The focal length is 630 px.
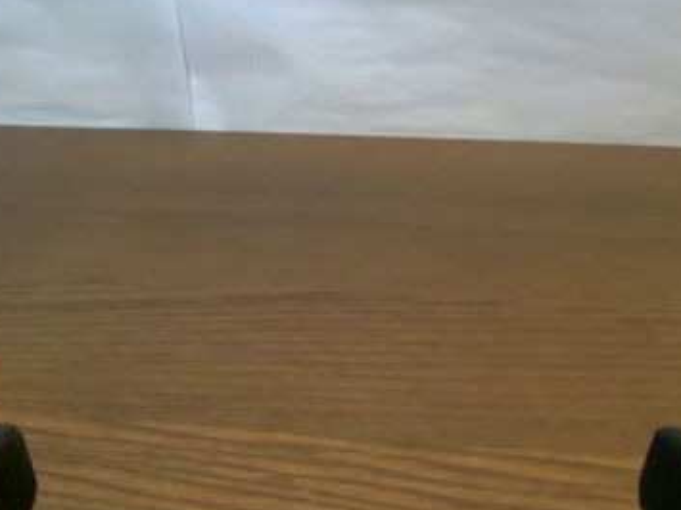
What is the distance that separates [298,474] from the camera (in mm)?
299

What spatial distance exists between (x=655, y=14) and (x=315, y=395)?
0.45m

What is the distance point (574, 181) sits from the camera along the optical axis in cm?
55.3

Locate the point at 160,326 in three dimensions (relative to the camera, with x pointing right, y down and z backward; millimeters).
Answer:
(-113, 45, -393)

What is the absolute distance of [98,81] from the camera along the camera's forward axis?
0.64 m

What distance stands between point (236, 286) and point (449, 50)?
1.018 feet

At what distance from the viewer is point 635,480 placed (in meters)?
0.29

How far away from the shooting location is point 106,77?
2.071 ft

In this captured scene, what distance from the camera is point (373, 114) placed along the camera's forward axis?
0.62m

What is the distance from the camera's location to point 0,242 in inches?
18.79

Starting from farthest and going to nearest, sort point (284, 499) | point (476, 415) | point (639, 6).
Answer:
1. point (639, 6)
2. point (476, 415)
3. point (284, 499)

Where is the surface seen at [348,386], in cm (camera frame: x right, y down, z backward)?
(0.4, 7.3, -34.9)

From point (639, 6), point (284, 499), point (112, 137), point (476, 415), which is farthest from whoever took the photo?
point (112, 137)

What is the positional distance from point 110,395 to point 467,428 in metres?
0.19

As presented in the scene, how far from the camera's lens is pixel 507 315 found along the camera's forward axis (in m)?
0.40

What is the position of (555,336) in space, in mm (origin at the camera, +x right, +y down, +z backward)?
(131, 50, -382)

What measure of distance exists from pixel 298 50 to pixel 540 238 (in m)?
0.29

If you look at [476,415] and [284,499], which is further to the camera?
[476,415]

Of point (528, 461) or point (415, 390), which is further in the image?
point (415, 390)

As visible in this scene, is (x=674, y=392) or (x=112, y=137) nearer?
(x=674, y=392)

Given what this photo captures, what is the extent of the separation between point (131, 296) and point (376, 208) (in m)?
0.20

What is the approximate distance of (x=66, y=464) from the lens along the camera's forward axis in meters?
0.30

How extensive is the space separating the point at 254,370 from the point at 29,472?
261mm
